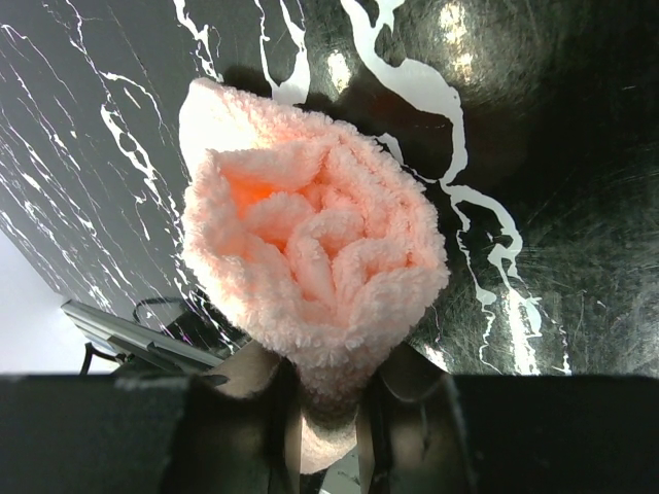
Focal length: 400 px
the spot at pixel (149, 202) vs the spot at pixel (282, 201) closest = spot at pixel (282, 201)
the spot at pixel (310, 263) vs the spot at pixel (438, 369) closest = spot at pixel (438, 369)
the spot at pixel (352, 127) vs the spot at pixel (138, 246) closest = spot at pixel (352, 127)
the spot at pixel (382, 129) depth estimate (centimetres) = 12.0
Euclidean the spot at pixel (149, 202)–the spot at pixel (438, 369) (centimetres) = 21.5
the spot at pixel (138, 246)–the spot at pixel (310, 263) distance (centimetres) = 23.7
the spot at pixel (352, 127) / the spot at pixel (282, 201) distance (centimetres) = 3.3
